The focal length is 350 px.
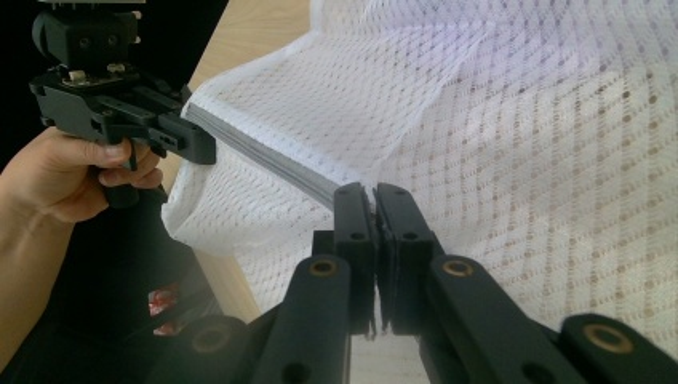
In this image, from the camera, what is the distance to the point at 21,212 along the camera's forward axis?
23.6 cm

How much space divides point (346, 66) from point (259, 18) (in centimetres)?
21.0

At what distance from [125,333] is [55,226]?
1391 millimetres

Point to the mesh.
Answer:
[518,160]

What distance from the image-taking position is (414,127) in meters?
0.165

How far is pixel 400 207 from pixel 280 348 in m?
0.049

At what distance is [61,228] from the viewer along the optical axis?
0.260m

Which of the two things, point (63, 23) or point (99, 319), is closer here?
point (63, 23)

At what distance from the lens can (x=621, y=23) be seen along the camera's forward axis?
10.7 centimetres

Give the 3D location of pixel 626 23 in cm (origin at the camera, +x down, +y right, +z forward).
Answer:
(-5.2, 8.8, 10.6)

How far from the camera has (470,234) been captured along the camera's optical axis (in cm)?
13.9

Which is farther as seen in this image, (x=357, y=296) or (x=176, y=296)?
(x=176, y=296)

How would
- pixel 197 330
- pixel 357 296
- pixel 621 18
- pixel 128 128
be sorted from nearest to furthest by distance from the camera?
pixel 197 330 → pixel 357 296 → pixel 621 18 → pixel 128 128

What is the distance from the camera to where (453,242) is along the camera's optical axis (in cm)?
14.2

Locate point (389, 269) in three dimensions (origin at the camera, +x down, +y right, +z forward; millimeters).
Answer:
(18, 12, 79)

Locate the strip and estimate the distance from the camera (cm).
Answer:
(264, 156), 16.8 cm

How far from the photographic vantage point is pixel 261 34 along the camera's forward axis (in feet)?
1.187

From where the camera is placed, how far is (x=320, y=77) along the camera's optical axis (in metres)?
0.225

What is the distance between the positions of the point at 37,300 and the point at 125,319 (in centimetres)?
124.6
